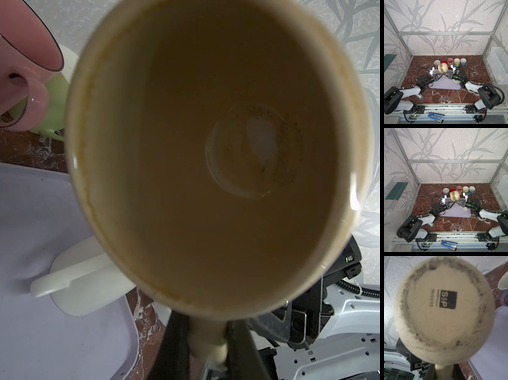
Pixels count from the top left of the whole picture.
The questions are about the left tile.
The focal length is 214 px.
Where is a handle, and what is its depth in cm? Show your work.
Location: (207, 342)
Endpoints: (188, 341), (227, 345)
Size in pixels = sqrt((227 - 188)^2 + (345 - 341)^2) = 39 px
True size ≈ 1.2 cm
Depth = focal length * true size / size in pixels = 214 * 1.2 / 39 = 6.6 cm
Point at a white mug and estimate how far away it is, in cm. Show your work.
Location: (83, 282)
Endpoints: (56, 257), (99, 308)
Size in pixels = sqrt((99 - 56)^2 + (308 - 257)^2) = 67 px
True size ≈ 7.6 cm
Depth = focal length * true size / size in pixels = 214 * 7.6 / 67 = 24.3 cm
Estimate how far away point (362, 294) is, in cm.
29.7
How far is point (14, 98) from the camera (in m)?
0.224
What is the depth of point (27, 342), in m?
0.201
